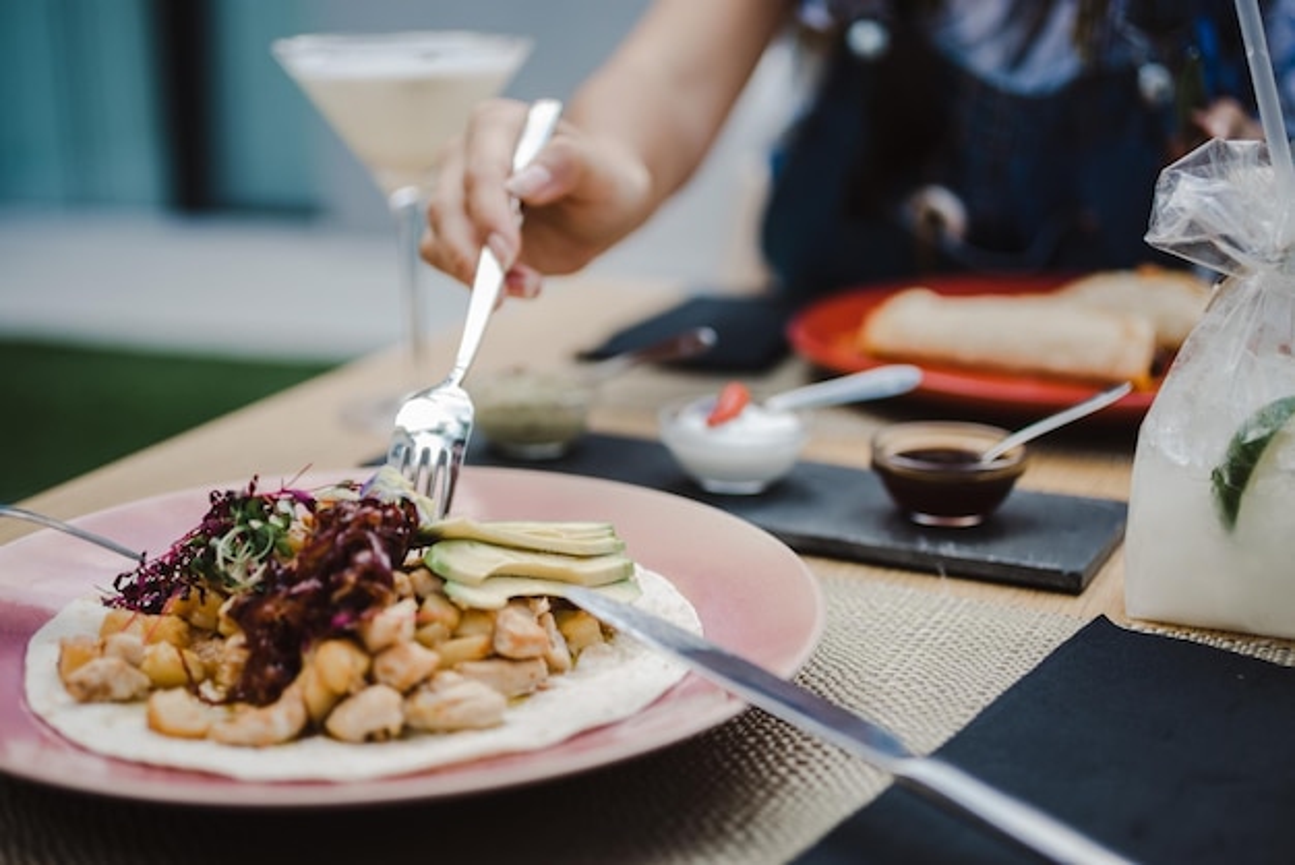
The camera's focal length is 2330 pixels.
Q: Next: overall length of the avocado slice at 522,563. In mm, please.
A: 74
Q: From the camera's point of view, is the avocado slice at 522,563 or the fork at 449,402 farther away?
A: fork
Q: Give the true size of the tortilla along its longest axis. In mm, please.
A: 214
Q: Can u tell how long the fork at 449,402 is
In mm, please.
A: 170
